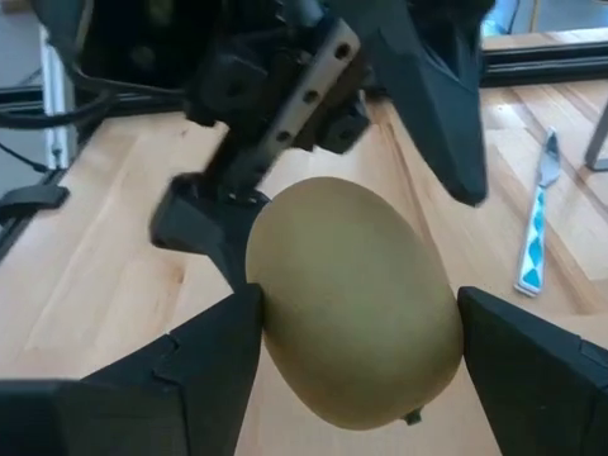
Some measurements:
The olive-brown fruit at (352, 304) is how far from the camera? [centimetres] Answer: 8.8
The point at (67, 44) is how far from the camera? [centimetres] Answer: 13.6
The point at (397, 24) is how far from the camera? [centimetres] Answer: 9.8
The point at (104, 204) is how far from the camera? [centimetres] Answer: 37.7
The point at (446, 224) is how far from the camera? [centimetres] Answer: 31.3
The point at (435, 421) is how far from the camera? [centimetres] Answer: 20.5
